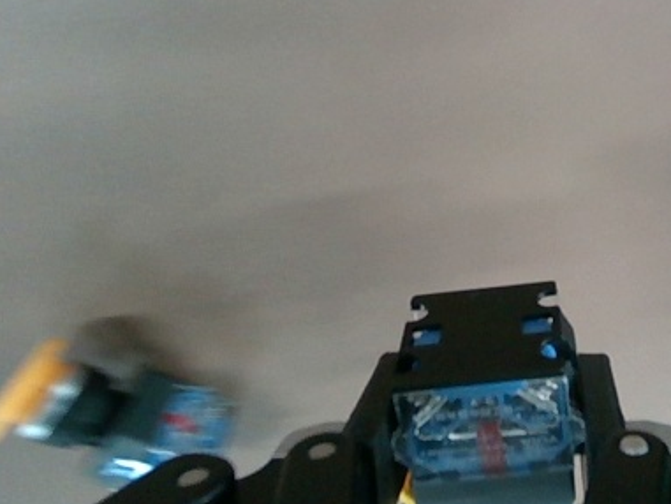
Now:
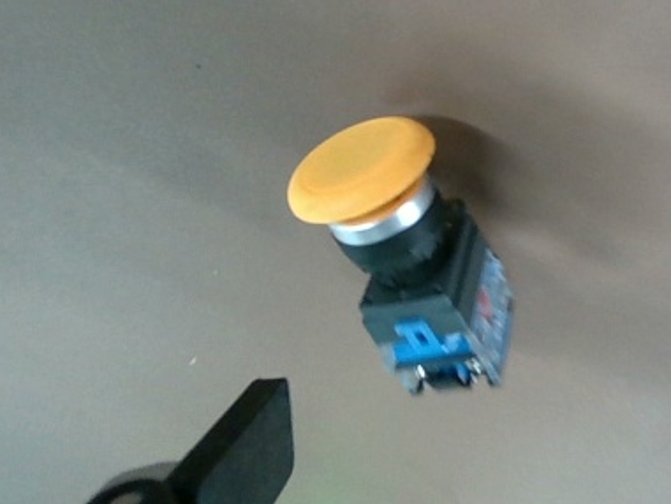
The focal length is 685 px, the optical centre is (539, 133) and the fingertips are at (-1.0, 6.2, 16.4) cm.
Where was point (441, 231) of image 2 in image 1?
[110, 395]
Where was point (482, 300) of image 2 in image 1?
[173, 421]
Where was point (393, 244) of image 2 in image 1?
[69, 422]
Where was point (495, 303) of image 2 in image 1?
[198, 417]
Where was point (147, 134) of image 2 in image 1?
out of view
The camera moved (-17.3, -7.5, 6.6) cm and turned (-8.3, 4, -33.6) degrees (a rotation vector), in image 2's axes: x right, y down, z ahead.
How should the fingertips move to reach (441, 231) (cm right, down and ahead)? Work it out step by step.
Match in image 1: (110, 395)
Lens distortion: small
Corrected for the turn = (110, 395) rotated by (8.3, -4, 33.6) degrees = (1, 3)
Disparity in x = 1 - 441 = -440 px
Pixels from centre = 1 - 539 = -538 px
Depth = (focal length * move right - pixels from centre * move ahead) / disparity = (685 * (-17.3) - (-538) * 6.6) / (-440) = (-11850.5 - (-3550.8)) / (-440) = -8299.7 / (-440) = 18.9 cm
Right of the camera = (x - centre x) * depth / focal length = (441 - 539) * 18.9 / 685 = -2.7 cm
Down from the camera = (y - centre y) * depth / focal length = (231 - 133) * 18.9 / 685 = 2.7 cm
From the fingertips = (right, down, depth) - fingertips = (-2.7, 2.7, 18.9) - (-1.0, 6.2, 16.4) = (-1.7, -3.5, 2.5) cm
Between the fingers? no
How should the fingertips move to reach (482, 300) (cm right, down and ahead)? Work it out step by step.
Match in image 1: (173, 421)
Lens distortion: small
Corrected for the turn = (173, 421) rotated by (8.3, -4, 33.6) degrees = (48, 62)
Disparity in x = 48 - 482 = -434 px
Pixels from centre = 48 - 539 = -491 px
Depth = (focal length * move right - pixels from centre * move ahead) / disparity = (685 * (-17.3) - (-491) * 6.6) / (-434) = (-11850.5 - (-3240.6)) / (-434) = -8609.9 / (-434) = 19.8 cm
Right of the camera = (x - centre x) * depth / focal length = (482 - 539) * 19.8 / 685 = -1.6 cm
Down from the camera = (y - centre y) * depth / focal length = (300 - 133) * 19.8 / 685 = 4.8 cm
From the fingertips = (right, down, depth) - fingertips = (-1.6, 4.8, 19.8) - (-1.0, 6.2, 16.4) = (-0.6, -1.4, 3.4) cm
Between the fingers? no
